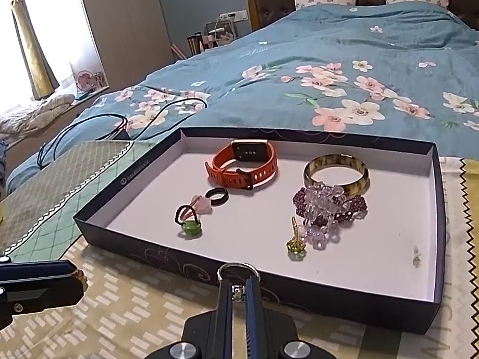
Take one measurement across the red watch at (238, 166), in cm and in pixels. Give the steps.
True size ≈ 7.1 cm
Endpoints: (215, 182), (272, 146)
Size in pixels = √((272 - 215)² + (182 - 146)²) = 67 px
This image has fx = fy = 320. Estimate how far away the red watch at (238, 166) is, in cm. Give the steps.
Depth = focal length × true size / size in pixels = 320 × 7.1 / 67 = 33.9 cm
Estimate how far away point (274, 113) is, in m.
0.573
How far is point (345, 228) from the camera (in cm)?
24.1
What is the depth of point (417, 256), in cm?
20.3
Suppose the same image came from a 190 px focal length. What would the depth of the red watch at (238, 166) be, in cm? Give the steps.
Depth = focal length × true size / size in pixels = 190 × 7.1 / 67 = 20.1 cm
